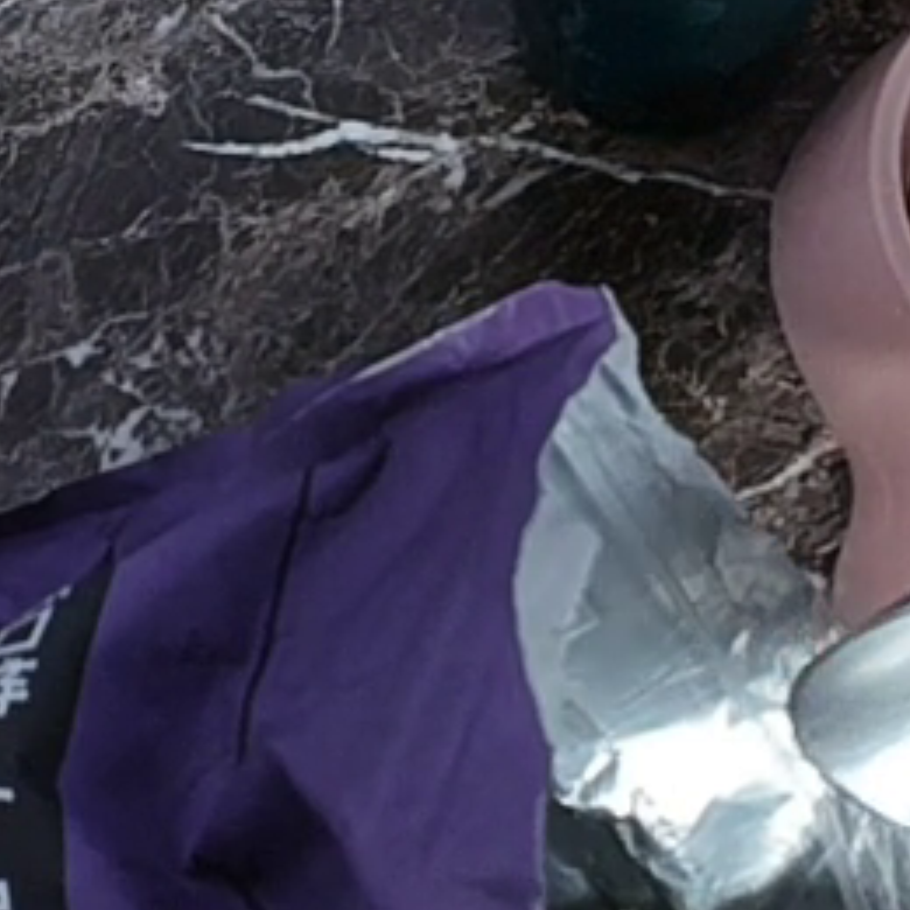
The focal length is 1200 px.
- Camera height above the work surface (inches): 11.6
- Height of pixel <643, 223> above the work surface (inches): 0.0
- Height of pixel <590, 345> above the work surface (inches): 6.3
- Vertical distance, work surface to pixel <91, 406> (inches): 0.0
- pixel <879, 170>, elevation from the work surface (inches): 2.0
